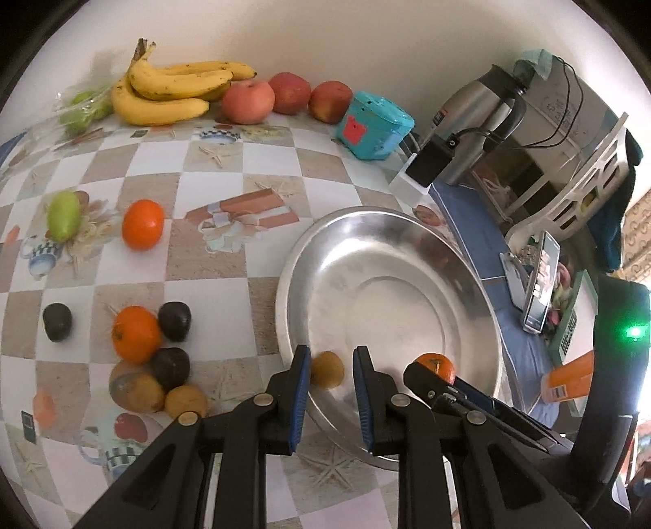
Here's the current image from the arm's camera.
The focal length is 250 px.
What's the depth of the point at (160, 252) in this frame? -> 166 millimeters
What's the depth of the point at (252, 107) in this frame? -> 246 millimeters
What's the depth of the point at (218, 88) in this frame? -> 234 millimeters
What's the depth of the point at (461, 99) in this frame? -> 307 millimeters
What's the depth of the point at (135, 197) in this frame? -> 173 millimeters
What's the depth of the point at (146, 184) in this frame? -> 182 millimeters
